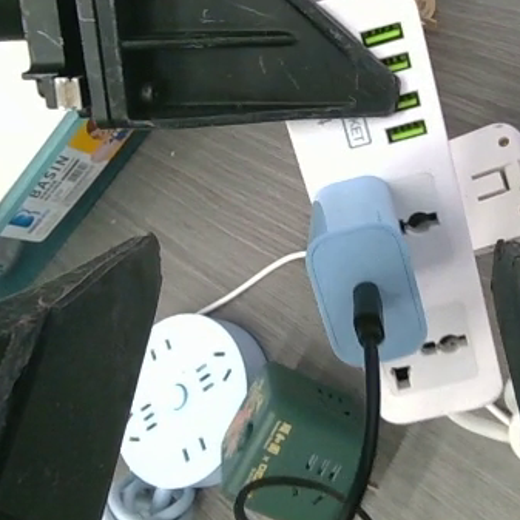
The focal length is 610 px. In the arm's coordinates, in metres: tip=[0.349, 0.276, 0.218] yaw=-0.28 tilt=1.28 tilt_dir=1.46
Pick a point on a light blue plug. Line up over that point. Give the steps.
Light blue plug: pixel (355, 247)
Spot straight below the gripper: (343, 264)
Gap right in the picture ≈ 0.004 m
Gap up in the picture ≈ 0.004 m
Picture right, in the arm's axes = (cos(yaw), sin(yaw)) = (cos(-0.28), sin(-0.28)) = (0.961, -0.276)
Picture up, in the arm's axes = (-sin(yaw), cos(yaw)) = (0.276, 0.961)
Move = gap right × picture right + gap up × picture up = 0.004 × (0.961, -0.276) + 0.004 × (0.276, 0.961) = (0.005, 0.003) m
Target = tip + move = (0.349, 0.276) + (0.005, 0.003) = (0.354, 0.279) m
Length of the move = √(0.005² + 0.003²) = 0.006 m
Lined up already (within 0.02 m)? 0.006 < 0.02, so yes
